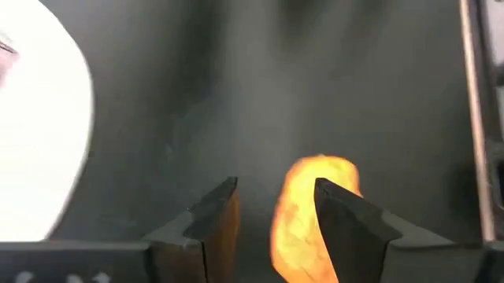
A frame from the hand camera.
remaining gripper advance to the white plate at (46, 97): 0.133 metres
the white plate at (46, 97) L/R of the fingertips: left
